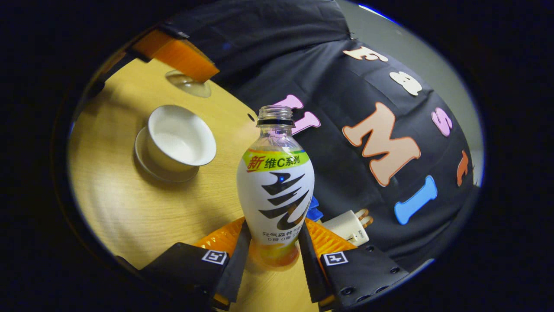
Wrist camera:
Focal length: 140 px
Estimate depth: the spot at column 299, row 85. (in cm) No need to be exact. Estimated at 69 cm.
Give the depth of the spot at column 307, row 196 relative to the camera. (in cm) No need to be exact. The camera is 9 cm from the spot at column 307, row 196.
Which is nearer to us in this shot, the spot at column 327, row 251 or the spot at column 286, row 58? Looks like the spot at column 327, row 251.
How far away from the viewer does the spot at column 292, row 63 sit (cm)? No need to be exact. About 69 cm.
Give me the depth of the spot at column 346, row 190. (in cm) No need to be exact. Roughly 48 cm from the viewpoint.
